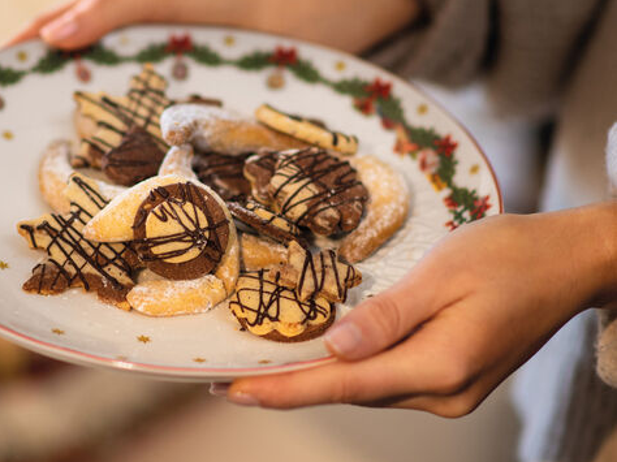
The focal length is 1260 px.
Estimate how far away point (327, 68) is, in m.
0.623
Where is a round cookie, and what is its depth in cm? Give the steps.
Location: (277, 310)
Edges: (233, 294), (329, 326)
Size in pixels = √((329 - 233)² + (326 - 294)²) = 101 px
Real size ≈ 4.0 cm
Distance = focal length × real size / size in pixels = 1260 × 4.0 / 101 = 49.9 cm
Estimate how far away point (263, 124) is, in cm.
58.9
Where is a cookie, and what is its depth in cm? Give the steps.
Location: (219, 130)
Edges: (160, 120), (300, 145)
Size in pixels = √((300 - 160)² + (145 - 120)²) = 142 px
Real size ≈ 6.5 cm
Distance = focal length × real size / size in pixels = 1260 × 6.5 / 142 = 57.7 cm
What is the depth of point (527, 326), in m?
0.493
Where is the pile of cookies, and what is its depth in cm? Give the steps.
Location: (208, 210)
Edges: (41, 190), (396, 229)
Size in pixels = √((396 - 41)² + (229 - 190)²) = 357 px
Real size ≈ 15.2 cm
Distance = focal length × real size / size in pixels = 1260 × 15.2 / 357 = 53.6 cm
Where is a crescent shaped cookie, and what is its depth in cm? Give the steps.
Location: (169, 288)
Edges: (129, 189), (211, 306)
Size in pixels = √((211 - 129)² + (306 - 189)²) = 143 px
Real size ≈ 5.9 cm
Distance = focal length × real size / size in pixels = 1260 × 5.9 / 143 = 52.0 cm
